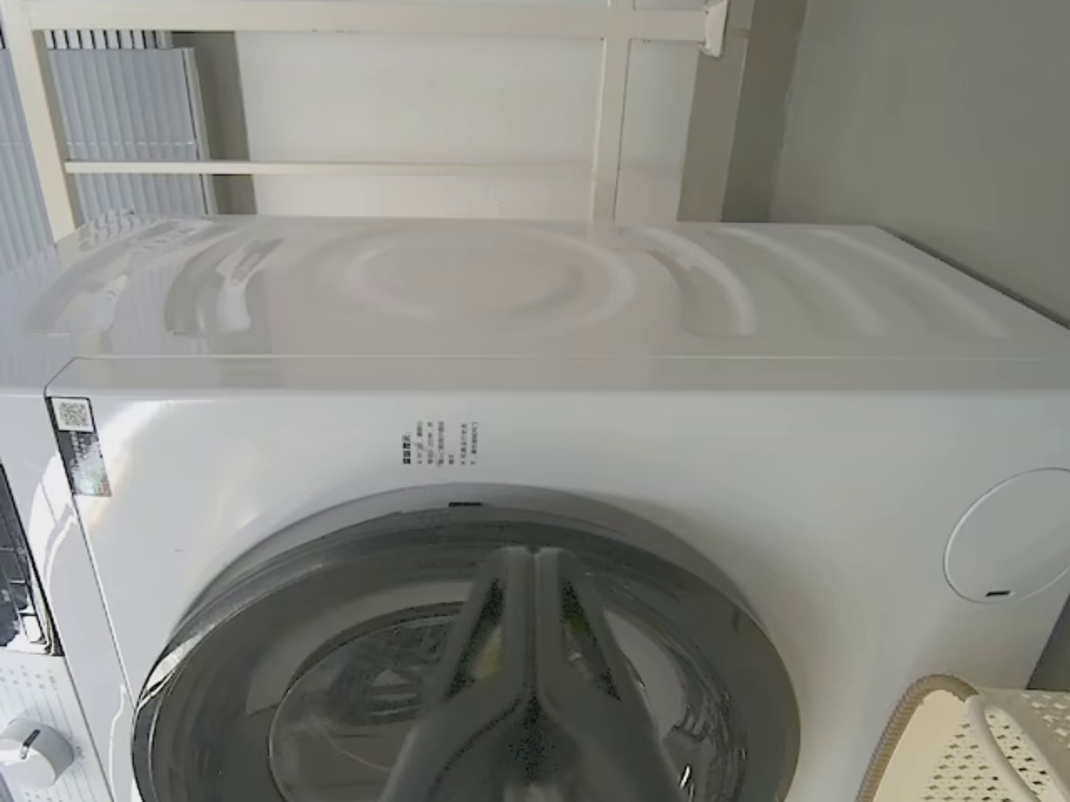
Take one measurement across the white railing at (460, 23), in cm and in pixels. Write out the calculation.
Real span ≈ 90.0 cm
Endpoints: (3, 37), (724, 15)
Apparent span = √((724 - 3)² + (37 - 15)²) = 721 px
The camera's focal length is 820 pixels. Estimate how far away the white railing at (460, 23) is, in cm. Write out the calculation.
Distance from the camera = focal length · real span / apparent span = 820 · 90.0 / 721 = 102.4 cm
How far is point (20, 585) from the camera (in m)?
0.51
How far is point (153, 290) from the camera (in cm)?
57.8
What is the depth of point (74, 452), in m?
0.46
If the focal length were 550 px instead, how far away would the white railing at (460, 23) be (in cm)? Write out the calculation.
Distance from the camera = focal length · real span / apparent span = 550 · 90.0 / 721 = 68.7 cm
